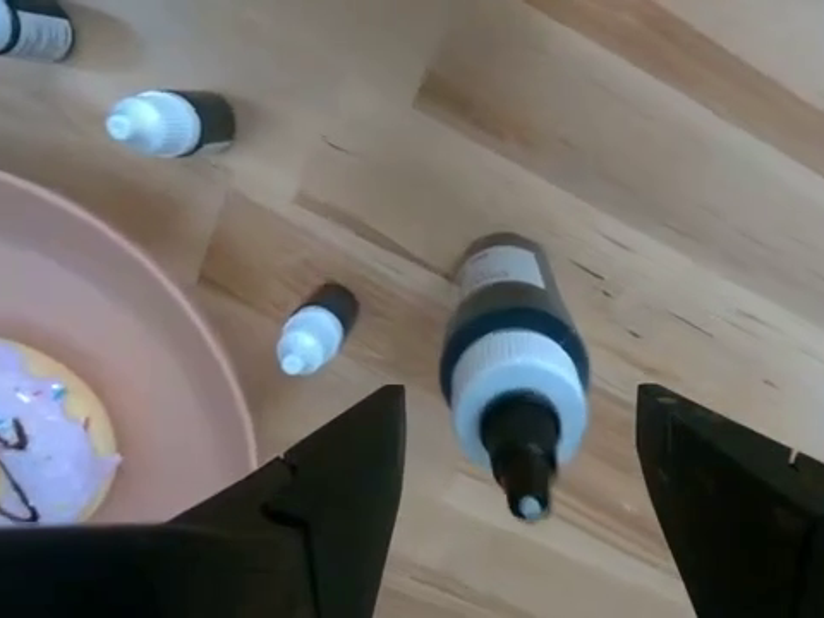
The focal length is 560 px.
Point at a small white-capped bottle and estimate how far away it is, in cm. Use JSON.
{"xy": [174, 122], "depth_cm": 14.6}
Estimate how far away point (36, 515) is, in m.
0.191
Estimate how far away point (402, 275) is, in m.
0.194
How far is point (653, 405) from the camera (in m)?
0.097
